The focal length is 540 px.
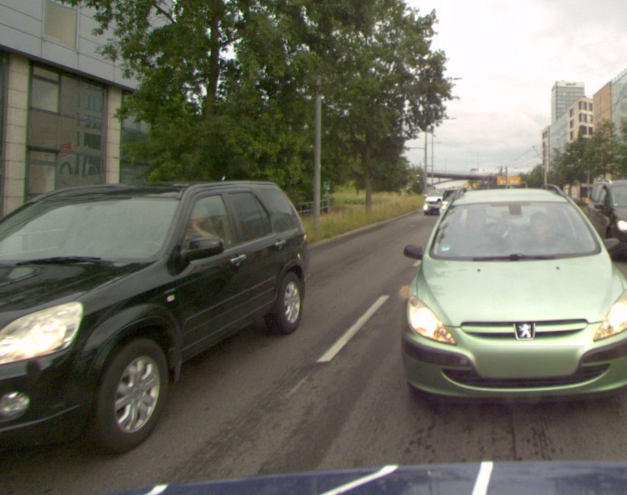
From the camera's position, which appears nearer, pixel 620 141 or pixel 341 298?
pixel 341 298

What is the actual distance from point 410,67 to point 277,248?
21.9 meters

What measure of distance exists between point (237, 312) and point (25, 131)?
74.0ft

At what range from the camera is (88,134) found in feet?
91.4

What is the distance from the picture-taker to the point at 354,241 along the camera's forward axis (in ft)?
57.8

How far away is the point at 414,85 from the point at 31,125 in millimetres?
16351

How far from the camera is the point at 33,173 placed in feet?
88.3

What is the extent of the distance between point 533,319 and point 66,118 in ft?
87.1

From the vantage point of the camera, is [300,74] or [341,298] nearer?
[341,298]

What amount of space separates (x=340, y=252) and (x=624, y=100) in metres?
24.2

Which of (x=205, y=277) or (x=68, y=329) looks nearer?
(x=68, y=329)

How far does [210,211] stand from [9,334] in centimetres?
191

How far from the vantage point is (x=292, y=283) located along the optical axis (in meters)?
6.76

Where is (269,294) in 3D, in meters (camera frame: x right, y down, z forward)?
(-0.33, 0.45, 5.82)

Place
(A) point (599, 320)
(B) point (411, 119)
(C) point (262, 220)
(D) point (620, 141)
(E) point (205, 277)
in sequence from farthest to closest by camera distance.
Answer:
(D) point (620, 141), (B) point (411, 119), (C) point (262, 220), (E) point (205, 277), (A) point (599, 320)

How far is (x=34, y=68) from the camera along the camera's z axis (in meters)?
25.7

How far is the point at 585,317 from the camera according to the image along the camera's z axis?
3.32m

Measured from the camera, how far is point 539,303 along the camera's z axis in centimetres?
359

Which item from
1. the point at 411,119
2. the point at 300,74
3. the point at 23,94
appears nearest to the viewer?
the point at 300,74

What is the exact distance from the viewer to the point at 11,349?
11.2ft

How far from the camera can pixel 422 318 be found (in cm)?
381

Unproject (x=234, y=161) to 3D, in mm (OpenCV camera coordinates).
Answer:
(-1527, -1947, 13167)

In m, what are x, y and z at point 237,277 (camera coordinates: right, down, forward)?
(-0.55, 0.24, 5.22)
